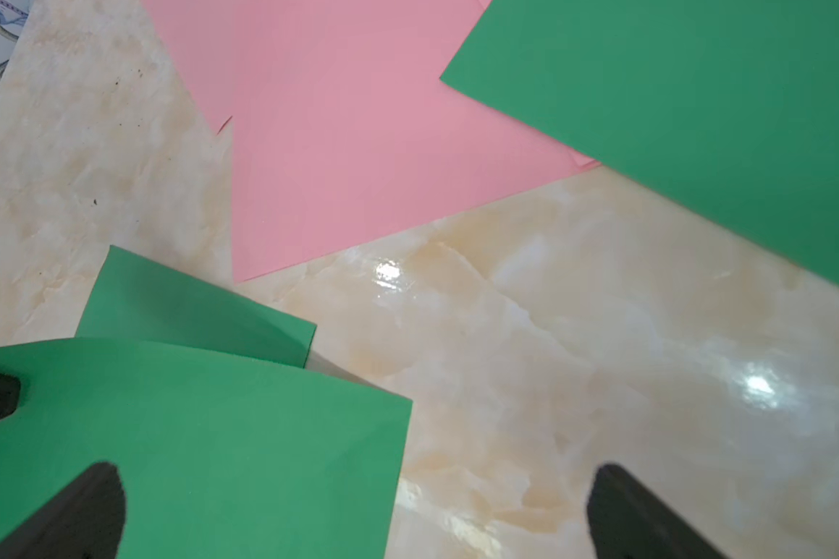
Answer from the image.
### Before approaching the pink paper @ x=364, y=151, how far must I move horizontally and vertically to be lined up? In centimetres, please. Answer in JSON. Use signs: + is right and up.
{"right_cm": 0.2, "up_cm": 0.9}

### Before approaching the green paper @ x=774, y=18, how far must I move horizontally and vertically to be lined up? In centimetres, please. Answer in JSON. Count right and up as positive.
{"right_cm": 14.1, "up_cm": 7.2}

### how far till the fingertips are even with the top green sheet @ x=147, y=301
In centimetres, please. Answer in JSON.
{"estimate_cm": 17.9}

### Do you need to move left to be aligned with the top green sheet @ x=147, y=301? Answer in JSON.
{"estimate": true}

